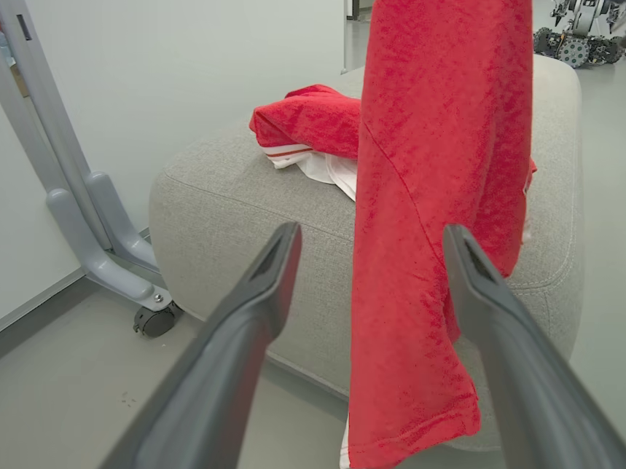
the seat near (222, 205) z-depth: 426 mm
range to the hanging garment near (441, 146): 172 mm
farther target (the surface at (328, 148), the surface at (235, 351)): The surface at (328, 148)
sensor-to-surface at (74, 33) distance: 584 mm
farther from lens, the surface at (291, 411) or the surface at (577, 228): The surface at (291, 411)
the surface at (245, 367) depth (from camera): 73 mm
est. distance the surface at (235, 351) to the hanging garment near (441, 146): 145 mm
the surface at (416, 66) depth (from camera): 175 mm
